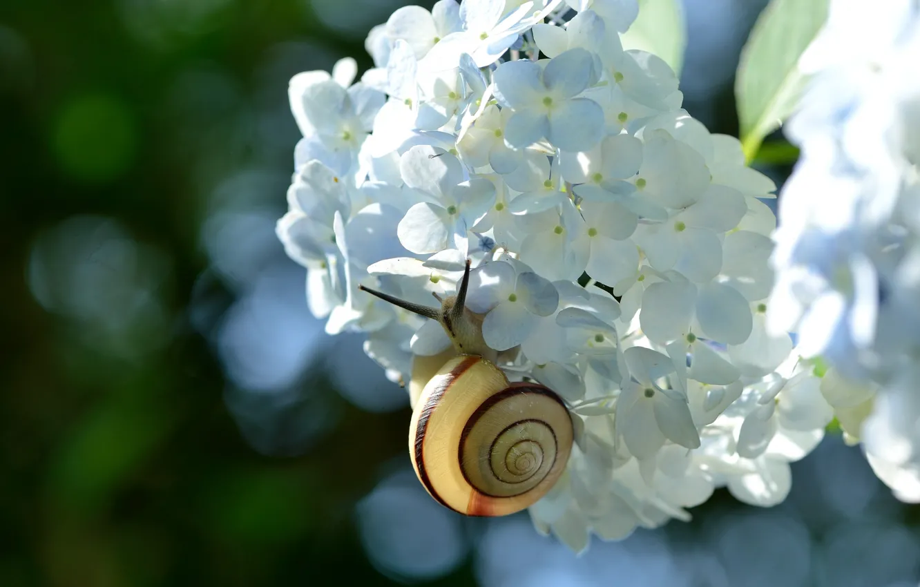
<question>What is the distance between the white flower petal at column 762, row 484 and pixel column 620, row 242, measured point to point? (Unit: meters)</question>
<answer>~0.084 m</answer>
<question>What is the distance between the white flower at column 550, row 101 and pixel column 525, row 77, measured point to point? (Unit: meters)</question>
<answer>~0.008 m</answer>
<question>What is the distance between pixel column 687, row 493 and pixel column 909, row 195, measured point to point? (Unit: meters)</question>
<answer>~0.109 m</answer>
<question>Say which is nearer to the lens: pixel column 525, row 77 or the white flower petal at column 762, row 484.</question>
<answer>It's pixel column 525, row 77.</answer>
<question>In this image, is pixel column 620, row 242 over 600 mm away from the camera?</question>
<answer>Nope</answer>
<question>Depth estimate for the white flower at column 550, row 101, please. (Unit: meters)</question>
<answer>I'd estimate 0.253 m.</answer>
